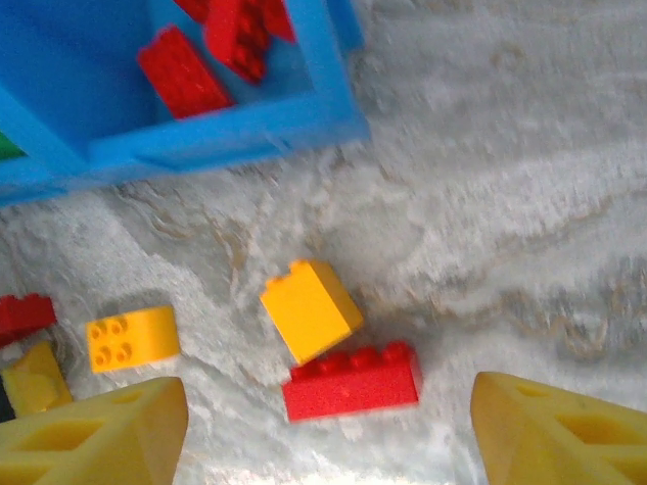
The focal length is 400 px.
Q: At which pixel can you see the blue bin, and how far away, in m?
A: (231, 131), 0.180 meters
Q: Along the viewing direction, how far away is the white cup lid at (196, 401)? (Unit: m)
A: not in view
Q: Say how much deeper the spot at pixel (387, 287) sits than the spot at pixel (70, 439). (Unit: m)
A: approx. 0.139 meters
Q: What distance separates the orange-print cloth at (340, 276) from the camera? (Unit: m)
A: orange-print cloth not visible
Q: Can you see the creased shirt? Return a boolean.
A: false
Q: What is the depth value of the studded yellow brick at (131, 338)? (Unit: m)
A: approx. 0.236 meters
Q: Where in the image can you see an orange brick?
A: (311, 310)
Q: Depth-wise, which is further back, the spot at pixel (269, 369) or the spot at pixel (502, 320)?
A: the spot at pixel (269, 369)
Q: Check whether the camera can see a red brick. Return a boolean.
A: true
